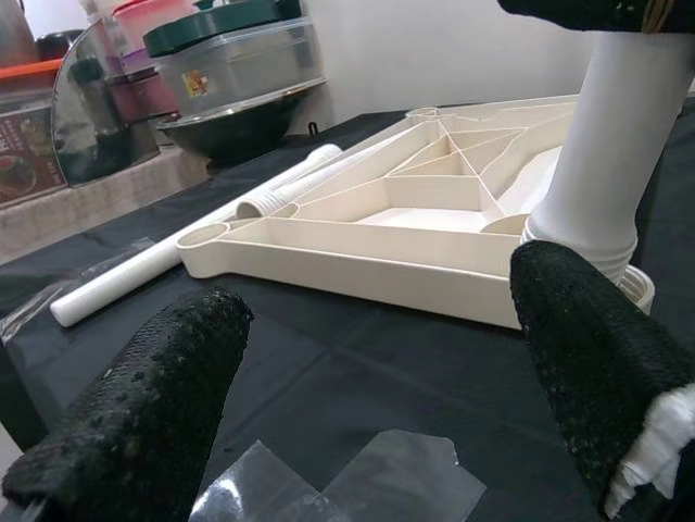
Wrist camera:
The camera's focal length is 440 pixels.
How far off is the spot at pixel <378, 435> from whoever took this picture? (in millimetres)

roughly 220 mm

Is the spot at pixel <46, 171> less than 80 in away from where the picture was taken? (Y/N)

Y

